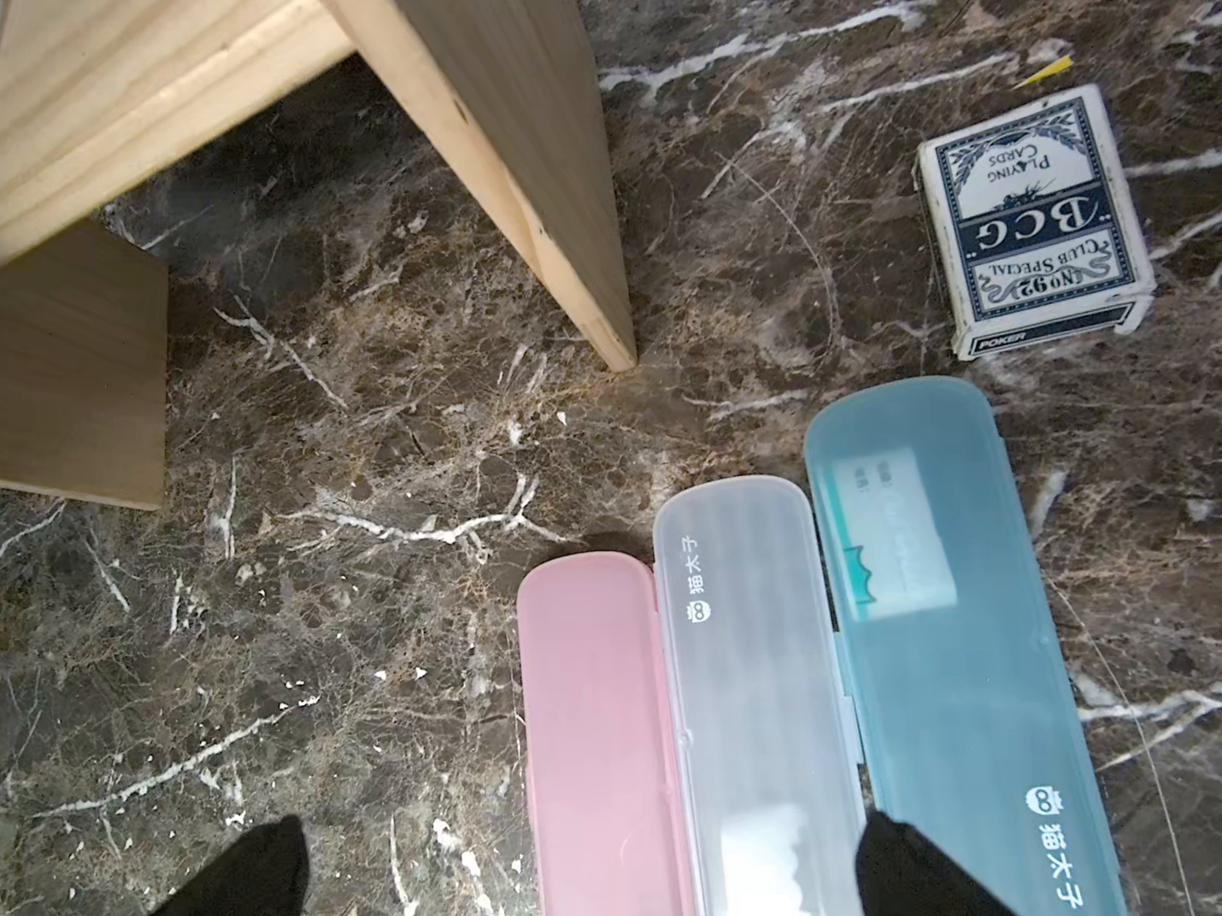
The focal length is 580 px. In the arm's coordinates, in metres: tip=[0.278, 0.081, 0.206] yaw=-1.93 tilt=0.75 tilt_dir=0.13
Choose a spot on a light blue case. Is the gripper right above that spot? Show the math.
Light blue case: at (952, 656)
Going straight down, the gripper lands at: (740, 712)
Gap right in the picture: about 0.084 m
Gap up in the picture: about 0.025 m
Picture right, in the arm's axes = (cos(yaw), sin(yaw)) = (cos(-1.93), sin(-1.93)) = (-0.352, -0.936)
Picture up, in the arm's axes = (-sin(yaw), cos(yaw)) = (0.936, -0.352)
Move = gap right * picture right + gap up * picture up = 0.084 * (-0.352, -0.936) + 0.025 * (0.936, -0.352) = (-0.006, -0.087) m
Goal = tip + move = (0.278, 0.081) + (-0.006, -0.087) = (0.272, -0.006) m
Distance to move = sqrt((-0.006)^2 + (-0.087)^2) = 0.087 m
Lined up (within 0.02 m)? 0.087 >= 0.02, so no
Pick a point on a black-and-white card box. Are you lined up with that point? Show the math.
Black-and-white card box: at (1031, 221)
Going straight down, the gripper lands at: (740, 712)
Gap right in the picture: about 0.128 m
Gap up in the picture: about 0.192 m
Picture right, in the arm's axes = (cos(yaw), sin(yaw)) = (cos(-1.93), sin(-1.93)) = (-0.352, -0.936)
Picture up, in the arm's axes = (-sin(yaw), cos(yaw)) = (0.936, -0.352)
Move = gap right * picture right + gap up * picture up = 0.128 * (-0.352, -0.936) + 0.192 * (0.936, -0.352) = (0.135, -0.187) m
Goal = tip + move = (0.278, 0.081) + (0.135, -0.187) = (0.413, -0.106) m
Distance to move = sqrt(0.135^2 + (-0.187)^2) = 0.231 m
Lined up (within 0.02 m)? 0.231 >= 0.02, so no
